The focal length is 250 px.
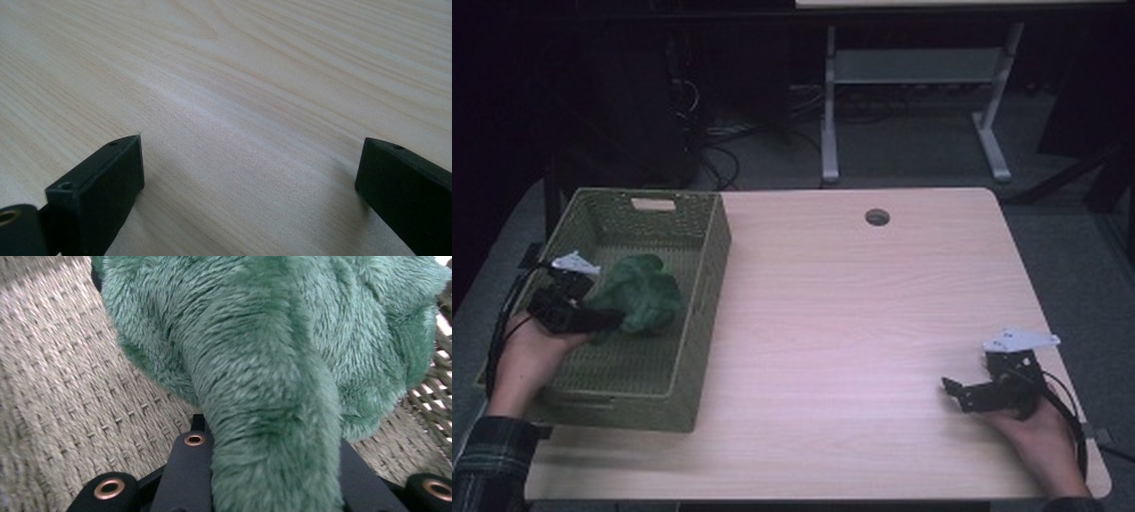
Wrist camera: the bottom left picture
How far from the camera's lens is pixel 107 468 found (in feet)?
0.565

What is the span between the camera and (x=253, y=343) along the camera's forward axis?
0.068 meters

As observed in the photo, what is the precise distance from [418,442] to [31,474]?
277mm

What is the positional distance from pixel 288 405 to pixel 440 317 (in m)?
0.131

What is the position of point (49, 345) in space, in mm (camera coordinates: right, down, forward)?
(-145, -32, 200)

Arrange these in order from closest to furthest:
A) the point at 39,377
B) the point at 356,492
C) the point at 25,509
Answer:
the point at 356,492 → the point at 25,509 → the point at 39,377

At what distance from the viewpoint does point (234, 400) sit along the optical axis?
0.067m

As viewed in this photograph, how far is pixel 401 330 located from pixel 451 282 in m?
0.056

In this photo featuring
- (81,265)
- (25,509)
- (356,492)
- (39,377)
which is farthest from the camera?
(81,265)

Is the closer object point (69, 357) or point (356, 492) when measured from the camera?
point (356, 492)

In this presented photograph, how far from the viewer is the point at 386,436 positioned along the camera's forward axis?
0.597 feet

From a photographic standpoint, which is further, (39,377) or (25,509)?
(39,377)

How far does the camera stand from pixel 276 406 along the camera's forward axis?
0.209ft

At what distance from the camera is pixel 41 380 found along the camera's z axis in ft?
0.627

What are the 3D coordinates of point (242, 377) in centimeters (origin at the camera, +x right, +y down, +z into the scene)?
(0.4, -0.2, 6.7)

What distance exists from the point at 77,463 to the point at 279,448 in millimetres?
168

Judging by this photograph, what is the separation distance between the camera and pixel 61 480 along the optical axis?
6.63 inches

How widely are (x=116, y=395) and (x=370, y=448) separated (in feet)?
0.634

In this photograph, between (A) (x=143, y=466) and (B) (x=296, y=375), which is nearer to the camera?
(B) (x=296, y=375)

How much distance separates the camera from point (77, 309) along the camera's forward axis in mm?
211

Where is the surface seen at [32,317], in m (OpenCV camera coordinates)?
(-0.165, -0.057, 0.208)

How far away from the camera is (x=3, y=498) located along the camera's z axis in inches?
6.18

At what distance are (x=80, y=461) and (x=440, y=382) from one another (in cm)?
24.5
